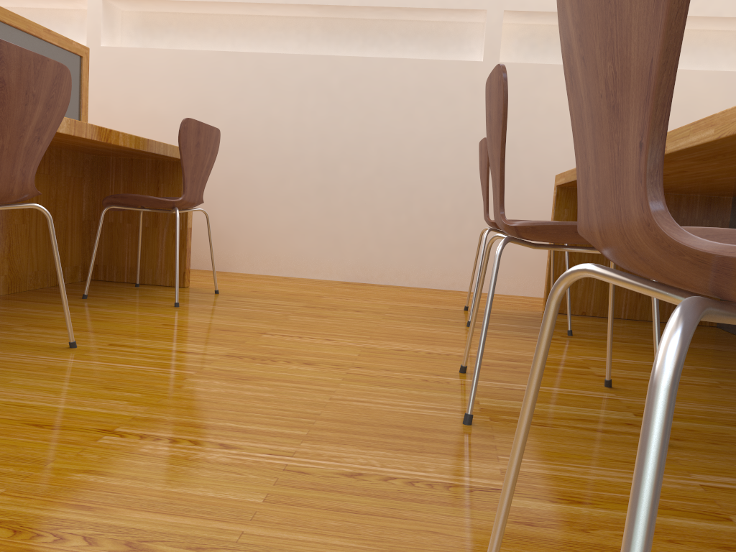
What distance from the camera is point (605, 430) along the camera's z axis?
1.25 metres

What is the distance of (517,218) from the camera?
3368 millimetres

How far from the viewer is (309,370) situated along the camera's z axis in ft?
5.08

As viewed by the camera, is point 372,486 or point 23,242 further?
point 23,242

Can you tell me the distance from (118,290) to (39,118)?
1.31 meters

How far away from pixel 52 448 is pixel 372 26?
3134 millimetres

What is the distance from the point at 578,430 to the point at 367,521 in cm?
58

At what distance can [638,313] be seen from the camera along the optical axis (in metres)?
2.77

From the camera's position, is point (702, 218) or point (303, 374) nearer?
point (303, 374)

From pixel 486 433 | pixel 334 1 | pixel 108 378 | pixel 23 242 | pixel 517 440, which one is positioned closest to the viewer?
pixel 517 440

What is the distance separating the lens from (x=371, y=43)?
359cm

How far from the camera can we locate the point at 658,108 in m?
0.32

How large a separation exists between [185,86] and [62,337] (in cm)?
218

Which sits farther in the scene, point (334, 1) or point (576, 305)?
point (334, 1)

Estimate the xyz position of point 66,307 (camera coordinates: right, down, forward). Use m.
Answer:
(-0.75, 0.08, 1.59)

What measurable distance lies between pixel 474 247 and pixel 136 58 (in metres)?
2.14

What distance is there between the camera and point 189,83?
352 cm

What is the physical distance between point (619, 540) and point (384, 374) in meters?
0.80

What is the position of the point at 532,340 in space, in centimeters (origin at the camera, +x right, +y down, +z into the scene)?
(56, 22, 215)

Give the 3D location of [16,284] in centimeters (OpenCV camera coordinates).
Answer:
(-132, 3, 239)

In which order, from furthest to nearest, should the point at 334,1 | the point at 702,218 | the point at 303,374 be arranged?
1. the point at 334,1
2. the point at 702,218
3. the point at 303,374

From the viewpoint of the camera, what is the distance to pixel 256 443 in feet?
3.46

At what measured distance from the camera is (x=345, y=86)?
134 inches
